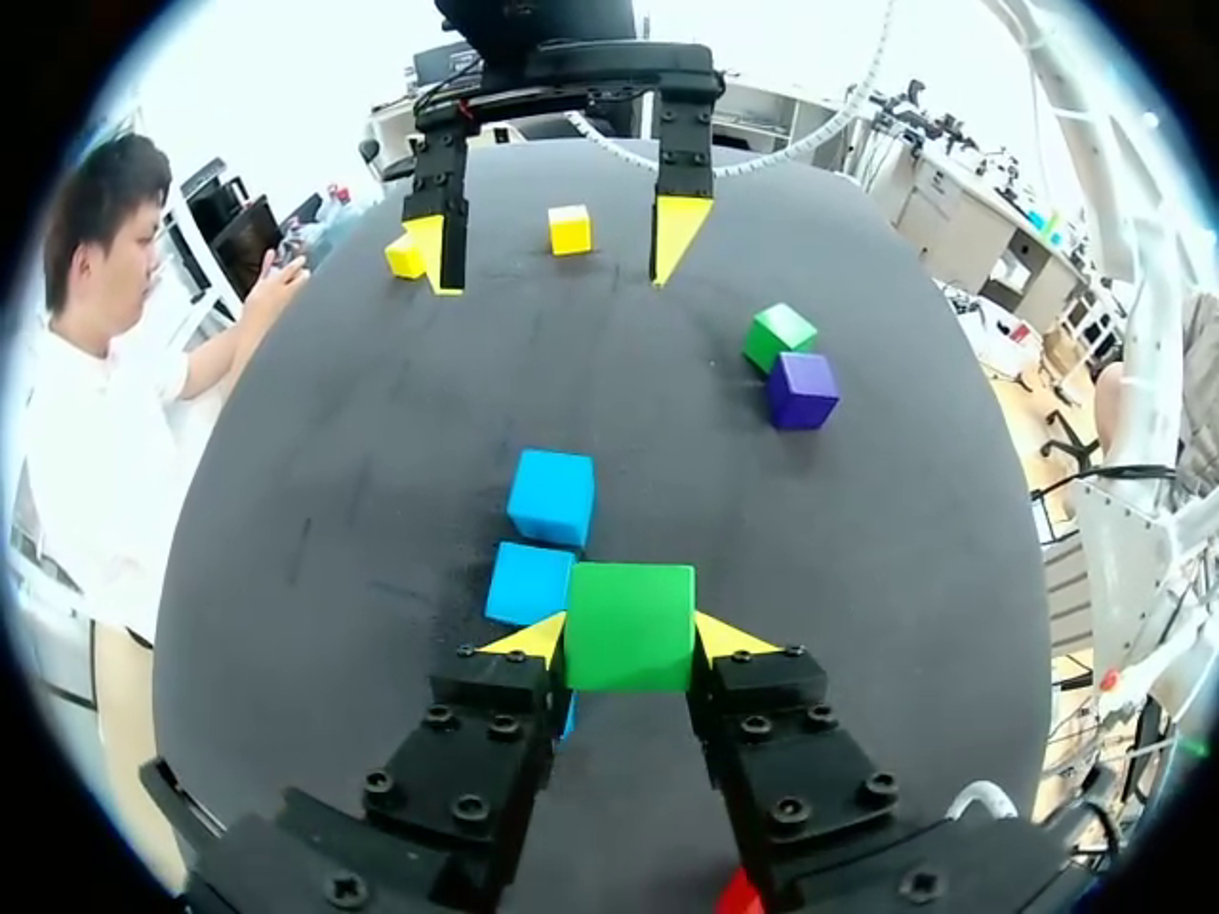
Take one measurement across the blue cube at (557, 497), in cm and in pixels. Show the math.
Physical size ≈ 3.5 cm
Edges: (510, 490), (593, 503)
Size in pixels = √((593 − 510)² + (503 − 490)²) = 84 px
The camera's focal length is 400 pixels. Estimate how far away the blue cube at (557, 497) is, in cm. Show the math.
Distance = focal length × physical size / size in pixels = 400 × 3.5 / 84 = 16.7 cm
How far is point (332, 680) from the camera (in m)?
0.139
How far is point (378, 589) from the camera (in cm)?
16.5
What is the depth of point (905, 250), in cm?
34.2
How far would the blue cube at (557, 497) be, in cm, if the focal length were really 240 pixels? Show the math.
Distance = focal length × physical size / size in pixels = 240 × 3.5 / 84 = 10.0 cm
